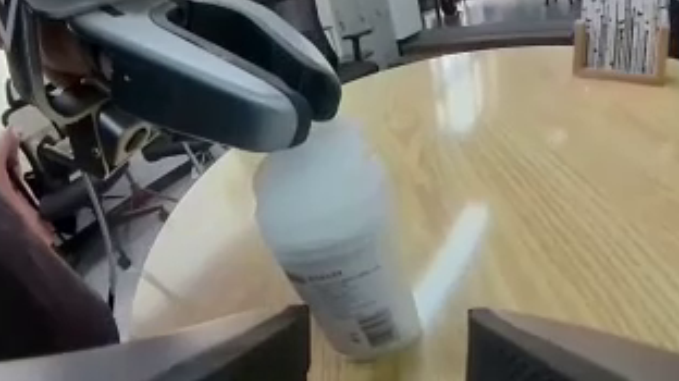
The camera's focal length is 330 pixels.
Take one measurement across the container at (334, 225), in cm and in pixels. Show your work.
Actual size ~ 3.8 cm
Opposite edges: (280, 263), (391, 226)
Size in the image = sqrt((391 - 280)**2 + (263 - 226)**2) = 117 px
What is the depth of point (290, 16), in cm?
204.2
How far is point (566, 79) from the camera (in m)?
0.35
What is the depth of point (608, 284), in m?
0.13
